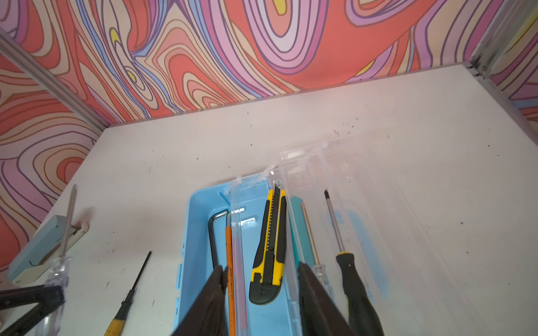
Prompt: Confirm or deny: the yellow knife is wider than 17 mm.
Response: Yes

